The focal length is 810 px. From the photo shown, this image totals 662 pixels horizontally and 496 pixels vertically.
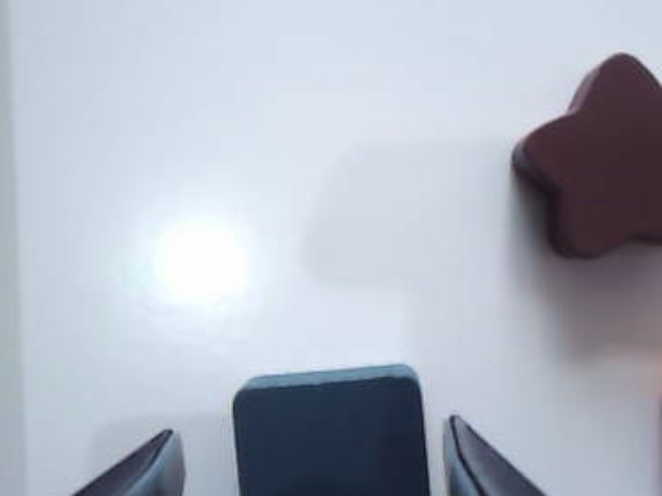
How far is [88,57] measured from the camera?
0.152 metres

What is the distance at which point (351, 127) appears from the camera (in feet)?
0.491

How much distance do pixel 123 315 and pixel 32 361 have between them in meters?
0.019

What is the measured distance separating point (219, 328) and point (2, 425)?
8.4 cm

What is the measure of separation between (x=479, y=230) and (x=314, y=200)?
0.031 m

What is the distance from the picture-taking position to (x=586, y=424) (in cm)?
14.8

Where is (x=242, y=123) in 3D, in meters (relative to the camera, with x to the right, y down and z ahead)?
(-0.016, -0.023, 0.151)

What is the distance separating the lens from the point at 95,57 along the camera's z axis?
0.152 metres

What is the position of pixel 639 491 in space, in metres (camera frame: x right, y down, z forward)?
(0.058, 0.045, 0.147)

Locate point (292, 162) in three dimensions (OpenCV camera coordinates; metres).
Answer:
(-0.007, -0.016, 0.150)

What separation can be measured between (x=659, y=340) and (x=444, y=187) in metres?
0.049

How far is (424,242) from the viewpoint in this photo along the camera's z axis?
149mm

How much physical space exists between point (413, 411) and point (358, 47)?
6.6 centimetres

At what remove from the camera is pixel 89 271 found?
0.500ft

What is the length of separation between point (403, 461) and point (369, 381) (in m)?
0.015

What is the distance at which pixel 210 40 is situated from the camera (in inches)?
5.94

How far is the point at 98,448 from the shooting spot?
0.500ft

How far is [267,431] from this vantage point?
0.451 feet
